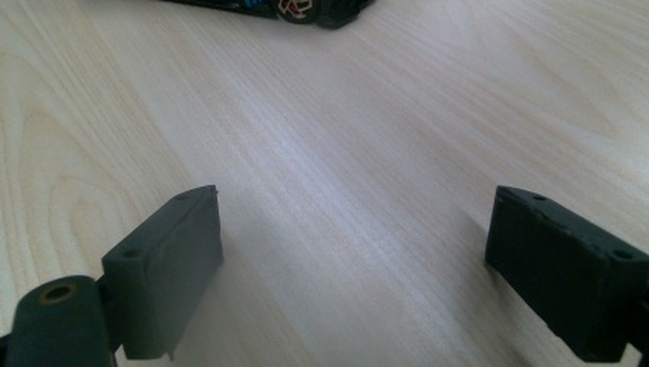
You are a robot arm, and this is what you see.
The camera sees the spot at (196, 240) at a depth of 7.2 centimetres.
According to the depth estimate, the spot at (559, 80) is 13.5 centimetres from the camera.
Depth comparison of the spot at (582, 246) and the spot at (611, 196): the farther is the spot at (611, 196).
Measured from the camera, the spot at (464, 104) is 13.0 centimetres away.
